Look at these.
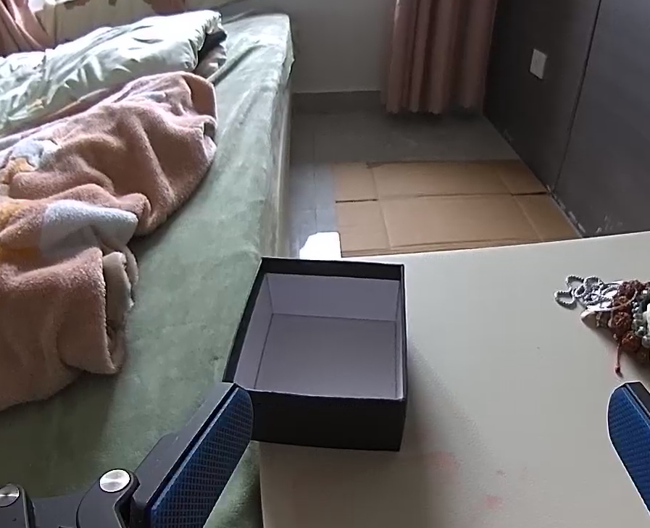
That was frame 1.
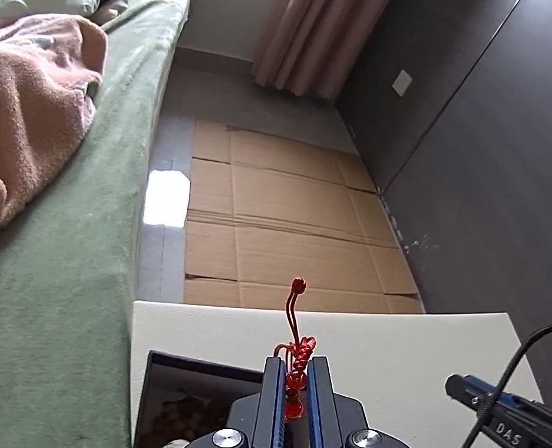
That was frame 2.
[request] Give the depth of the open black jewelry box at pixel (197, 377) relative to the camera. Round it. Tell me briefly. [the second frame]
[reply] Depth: 18 centimeters.
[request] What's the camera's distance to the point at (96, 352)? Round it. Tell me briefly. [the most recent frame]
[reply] Close to 21 centimeters.
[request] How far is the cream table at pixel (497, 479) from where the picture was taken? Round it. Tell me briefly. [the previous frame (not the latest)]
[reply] 23 centimeters.
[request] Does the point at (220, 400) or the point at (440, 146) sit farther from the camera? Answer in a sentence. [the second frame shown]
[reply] That would be the point at (440, 146).
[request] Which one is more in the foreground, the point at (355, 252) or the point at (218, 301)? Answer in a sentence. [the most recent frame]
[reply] The nearer one is the point at (218, 301).
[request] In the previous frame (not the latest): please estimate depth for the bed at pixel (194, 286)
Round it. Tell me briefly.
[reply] Looks like 38 centimeters.
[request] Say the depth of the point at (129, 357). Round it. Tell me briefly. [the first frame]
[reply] About 32 centimeters from the camera.
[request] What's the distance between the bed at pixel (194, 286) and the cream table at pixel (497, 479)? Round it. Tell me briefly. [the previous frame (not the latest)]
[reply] Estimated: 28 centimeters.
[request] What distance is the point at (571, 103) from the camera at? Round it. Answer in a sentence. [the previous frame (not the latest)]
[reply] I'd say 107 centimeters.
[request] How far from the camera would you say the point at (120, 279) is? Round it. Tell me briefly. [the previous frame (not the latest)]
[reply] About 33 centimeters from the camera.
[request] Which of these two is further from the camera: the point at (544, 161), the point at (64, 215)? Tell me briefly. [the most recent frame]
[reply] Probably the point at (544, 161).
